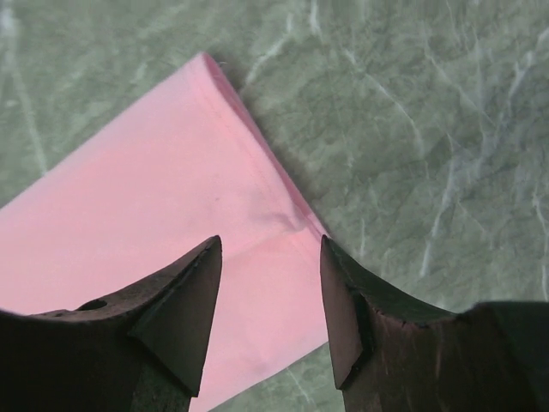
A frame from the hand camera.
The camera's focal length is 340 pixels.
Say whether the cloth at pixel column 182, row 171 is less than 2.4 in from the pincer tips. no
